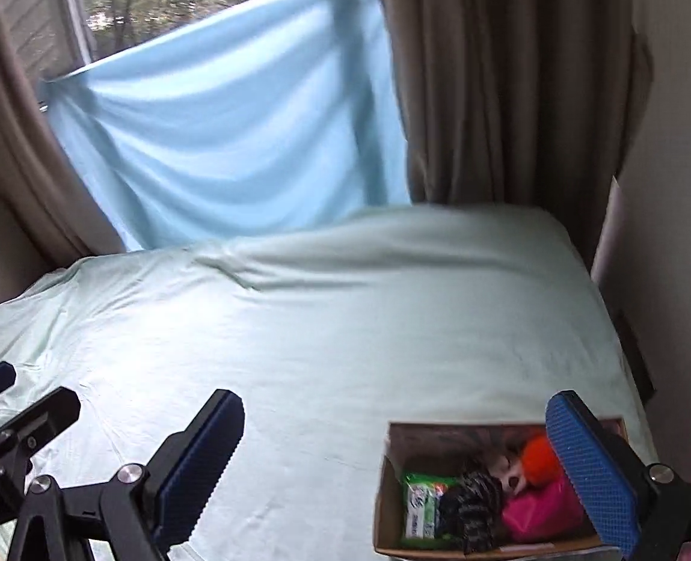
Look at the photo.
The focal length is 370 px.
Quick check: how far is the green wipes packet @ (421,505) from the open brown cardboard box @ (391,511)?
Approximately 40 mm.

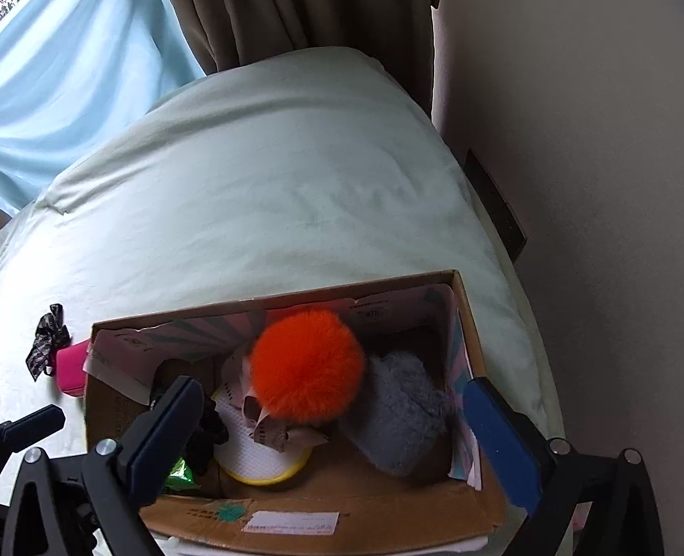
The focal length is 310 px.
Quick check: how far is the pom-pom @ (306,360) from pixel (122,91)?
Approximately 977 mm.

